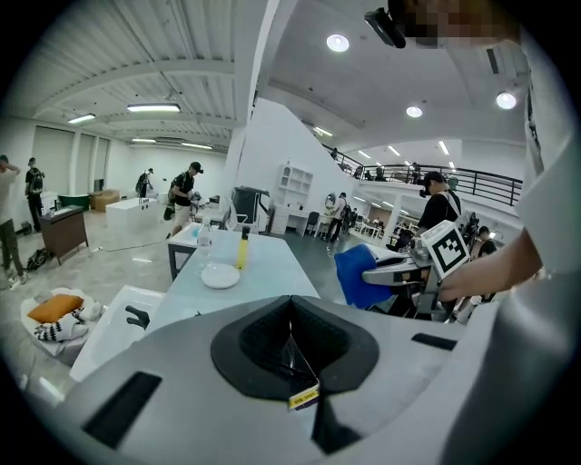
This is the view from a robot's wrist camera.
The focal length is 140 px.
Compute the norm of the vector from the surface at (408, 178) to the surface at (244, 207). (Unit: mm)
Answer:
About 6097 millimeters.
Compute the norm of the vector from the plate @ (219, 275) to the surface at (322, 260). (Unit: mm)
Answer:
About 2551 millimeters.
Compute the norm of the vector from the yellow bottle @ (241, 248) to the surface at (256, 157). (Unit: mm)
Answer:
About 3461 millimeters.
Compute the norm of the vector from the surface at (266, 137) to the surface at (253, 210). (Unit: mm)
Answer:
About 2260 millimeters.
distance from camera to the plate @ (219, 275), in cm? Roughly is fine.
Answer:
About 49 centimeters.
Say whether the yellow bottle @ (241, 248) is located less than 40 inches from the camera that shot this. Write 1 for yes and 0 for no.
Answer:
1
